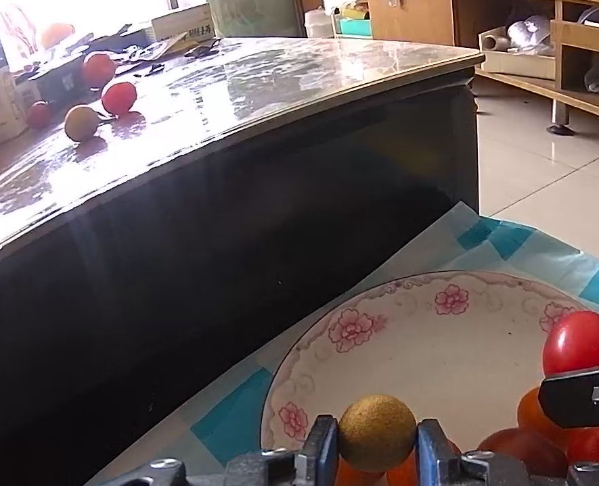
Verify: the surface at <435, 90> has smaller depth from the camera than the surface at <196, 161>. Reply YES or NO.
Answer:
NO
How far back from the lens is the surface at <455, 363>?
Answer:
Approximately 25 cm
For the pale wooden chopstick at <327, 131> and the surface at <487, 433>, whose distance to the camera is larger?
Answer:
No pale wooden chopstick in view
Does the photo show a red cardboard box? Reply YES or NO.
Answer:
NO
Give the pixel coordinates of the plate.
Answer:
<483, 309>
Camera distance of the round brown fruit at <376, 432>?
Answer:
Approximately 13 cm
